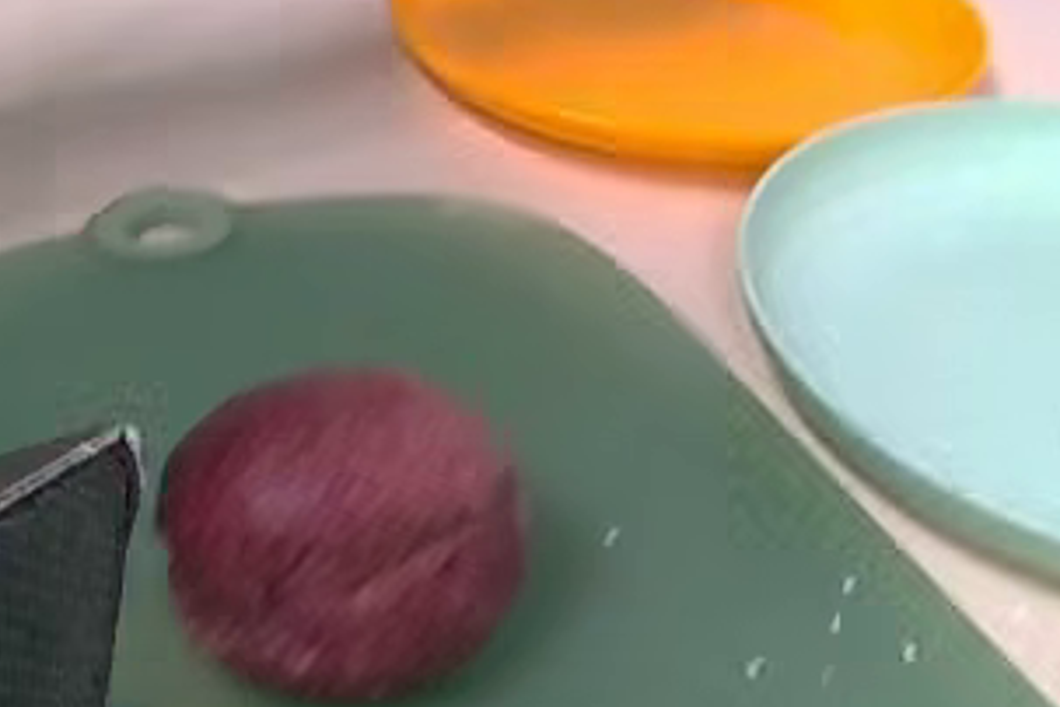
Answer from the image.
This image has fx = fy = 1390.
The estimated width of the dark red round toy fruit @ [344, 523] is 59 millimetres.
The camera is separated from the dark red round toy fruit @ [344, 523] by 212 millimetres.
